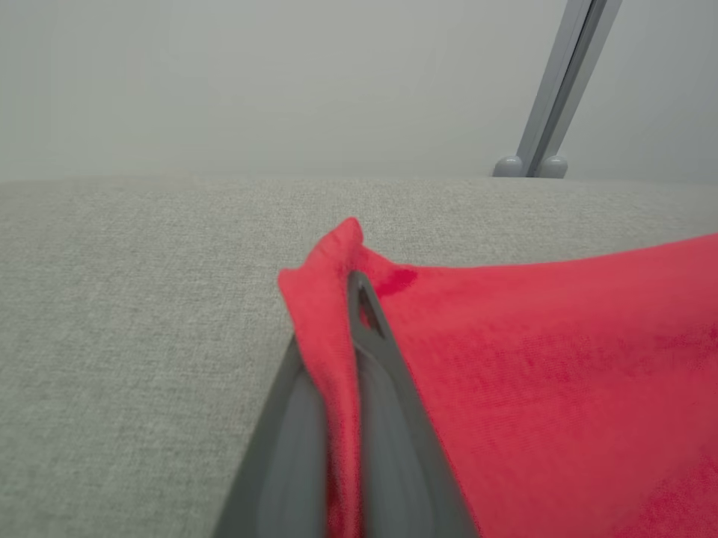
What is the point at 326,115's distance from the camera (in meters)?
0.50

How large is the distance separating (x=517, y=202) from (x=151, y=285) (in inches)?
8.94

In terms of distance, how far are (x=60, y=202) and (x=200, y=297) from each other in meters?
0.16

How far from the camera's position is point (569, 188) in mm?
265

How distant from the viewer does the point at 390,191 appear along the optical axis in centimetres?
26.1

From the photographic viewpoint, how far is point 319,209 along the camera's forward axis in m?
0.23

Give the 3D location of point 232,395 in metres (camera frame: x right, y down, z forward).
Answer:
(-0.047, 0.047, 0.135)

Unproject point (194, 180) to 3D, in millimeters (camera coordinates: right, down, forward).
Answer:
(-123, -66, 268)

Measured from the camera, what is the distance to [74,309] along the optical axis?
0.540 feet

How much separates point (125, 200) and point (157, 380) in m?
0.16

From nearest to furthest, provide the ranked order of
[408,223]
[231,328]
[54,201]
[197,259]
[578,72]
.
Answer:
[231,328], [197,259], [408,223], [54,201], [578,72]

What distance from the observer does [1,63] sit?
0.46 metres

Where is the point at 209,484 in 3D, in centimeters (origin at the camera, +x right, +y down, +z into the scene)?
(-4.7, 6.8, 11.3)

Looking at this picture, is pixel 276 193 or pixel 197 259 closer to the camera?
pixel 197 259

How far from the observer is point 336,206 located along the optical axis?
23.9 cm

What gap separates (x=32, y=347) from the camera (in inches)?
5.86

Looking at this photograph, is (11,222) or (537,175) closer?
(11,222)

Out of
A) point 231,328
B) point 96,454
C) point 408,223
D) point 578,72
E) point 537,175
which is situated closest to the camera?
point 96,454

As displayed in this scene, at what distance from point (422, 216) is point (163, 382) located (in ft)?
0.54

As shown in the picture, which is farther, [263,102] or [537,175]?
[537,175]

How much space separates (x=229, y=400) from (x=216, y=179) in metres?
0.19

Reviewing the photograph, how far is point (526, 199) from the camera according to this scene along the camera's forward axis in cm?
25.1

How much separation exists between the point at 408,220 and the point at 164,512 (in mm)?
180
